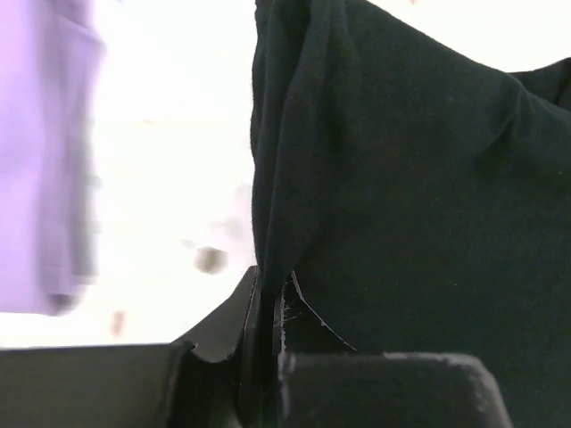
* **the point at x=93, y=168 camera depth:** 0.223 m.
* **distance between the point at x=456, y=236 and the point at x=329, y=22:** 0.129 m.
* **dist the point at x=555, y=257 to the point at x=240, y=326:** 0.204 m.
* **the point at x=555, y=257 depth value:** 0.201 m.
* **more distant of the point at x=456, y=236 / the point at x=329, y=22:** The point at x=456, y=236.
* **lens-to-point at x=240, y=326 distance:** 0.084 m.
